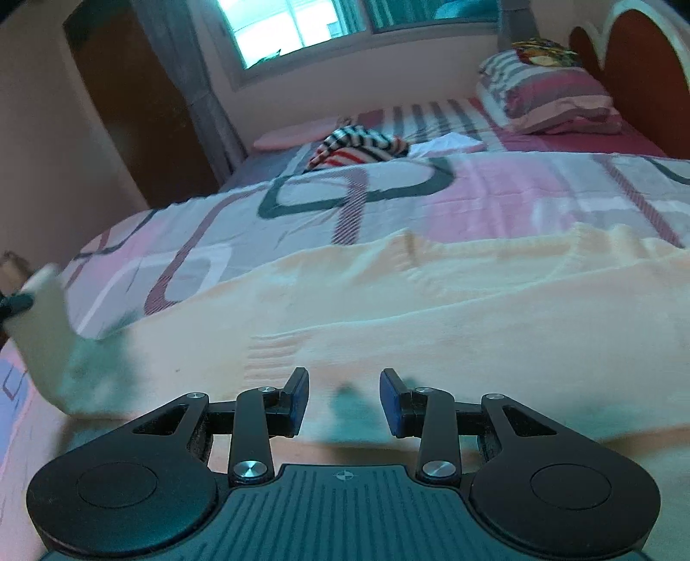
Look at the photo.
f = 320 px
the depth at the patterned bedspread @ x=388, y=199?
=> Somewhere near 339 mm.
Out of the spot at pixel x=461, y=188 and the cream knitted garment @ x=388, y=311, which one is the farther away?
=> It's the spot at pixel x=461, y=188.
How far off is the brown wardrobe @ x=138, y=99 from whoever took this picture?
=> 1605 mm, roughly.
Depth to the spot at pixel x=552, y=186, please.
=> Approximately 279 mm.
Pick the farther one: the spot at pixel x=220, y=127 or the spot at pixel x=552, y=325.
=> The more distant is the spot at pixel x=220, y=127.
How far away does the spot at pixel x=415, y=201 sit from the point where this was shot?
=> 322 mm, roughly.
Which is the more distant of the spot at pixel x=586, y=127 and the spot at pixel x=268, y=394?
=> Looks like the spot at pixel x=586, y=127.
